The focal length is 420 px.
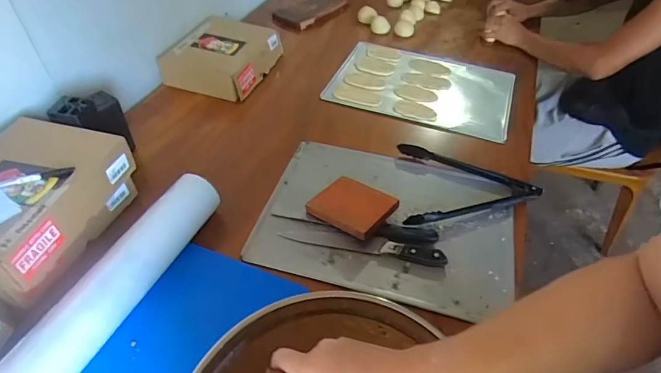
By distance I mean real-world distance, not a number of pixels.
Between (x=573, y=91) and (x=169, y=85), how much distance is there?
1279 millimetres

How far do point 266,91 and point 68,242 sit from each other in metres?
0.610

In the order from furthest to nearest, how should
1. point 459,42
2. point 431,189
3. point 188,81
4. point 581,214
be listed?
point 581,214 → point 459,42 → point 188,81 → point 431,189

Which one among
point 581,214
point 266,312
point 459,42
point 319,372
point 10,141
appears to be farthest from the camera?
point 581,214

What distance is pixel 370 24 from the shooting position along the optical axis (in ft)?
4.581

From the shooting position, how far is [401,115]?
3.409 feet

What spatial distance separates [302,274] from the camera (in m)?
0.692

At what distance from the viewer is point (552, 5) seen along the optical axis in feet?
5.023

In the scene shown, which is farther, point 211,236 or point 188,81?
point 188,81

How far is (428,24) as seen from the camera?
1363 millimetres

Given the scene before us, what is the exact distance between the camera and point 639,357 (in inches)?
12.96

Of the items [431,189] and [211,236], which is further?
[431,189]

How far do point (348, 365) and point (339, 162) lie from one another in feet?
1.913

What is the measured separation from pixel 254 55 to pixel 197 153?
0.345 meters

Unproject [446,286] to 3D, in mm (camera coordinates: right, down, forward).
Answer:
(189, 163, 681)

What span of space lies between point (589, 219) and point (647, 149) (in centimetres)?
57.1

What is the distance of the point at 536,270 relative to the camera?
1.509 meters

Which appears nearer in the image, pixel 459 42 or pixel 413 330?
pixel 413 330

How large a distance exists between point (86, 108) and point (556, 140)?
52.17 inches

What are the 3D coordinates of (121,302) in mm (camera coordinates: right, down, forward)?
(-298, 165, 593)

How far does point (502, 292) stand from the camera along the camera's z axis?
678 millimetres

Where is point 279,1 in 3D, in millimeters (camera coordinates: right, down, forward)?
(-168, -611, 1379)

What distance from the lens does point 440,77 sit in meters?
1.178
